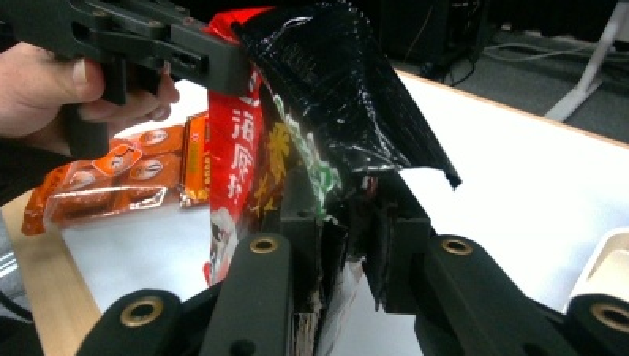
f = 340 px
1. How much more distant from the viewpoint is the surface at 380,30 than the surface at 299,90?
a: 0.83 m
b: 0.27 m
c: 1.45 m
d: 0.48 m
c: 1.45 m
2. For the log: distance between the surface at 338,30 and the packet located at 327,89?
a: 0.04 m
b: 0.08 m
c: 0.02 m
c: 0.02 m
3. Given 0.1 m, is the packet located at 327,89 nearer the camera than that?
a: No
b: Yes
b: Yes
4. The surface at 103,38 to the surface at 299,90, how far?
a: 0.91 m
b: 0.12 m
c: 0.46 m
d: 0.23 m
b: 0.12 m
